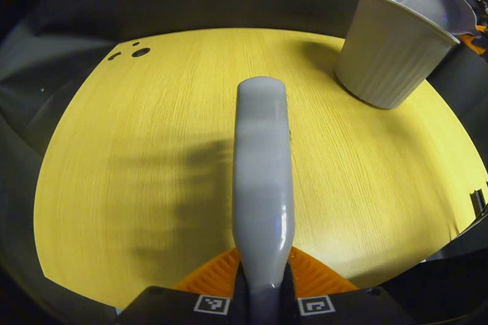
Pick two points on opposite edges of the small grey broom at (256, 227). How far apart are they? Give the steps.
True span ≈ 3.4 cm
Edges: (233, 227), (294, 227)
Apparent span = 294 − 233 = 61 px
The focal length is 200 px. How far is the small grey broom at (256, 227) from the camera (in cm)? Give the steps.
Depth = focal length × true span / apparent span = 200 × 3.4 / 61 = 11.1 cm
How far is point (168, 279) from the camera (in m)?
0.180
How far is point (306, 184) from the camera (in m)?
0.269
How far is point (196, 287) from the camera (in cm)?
8.0
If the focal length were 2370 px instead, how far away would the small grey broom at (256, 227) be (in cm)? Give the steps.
Depth = focal length × true span / apparent span = 2370 × 3.4 / 61 = 132.1 cm
